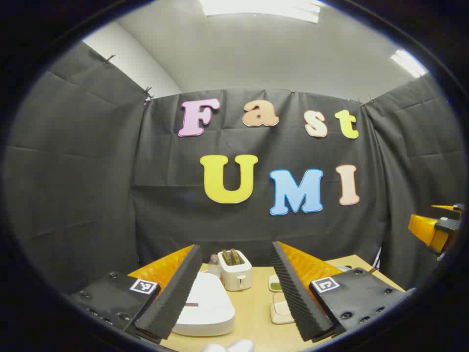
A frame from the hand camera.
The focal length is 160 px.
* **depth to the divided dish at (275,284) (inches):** 23.4
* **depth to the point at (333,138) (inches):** 37.7
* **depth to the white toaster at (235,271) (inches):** 22.3
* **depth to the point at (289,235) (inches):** 35.7
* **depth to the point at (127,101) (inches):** 34.1
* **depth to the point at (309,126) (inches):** 38.4
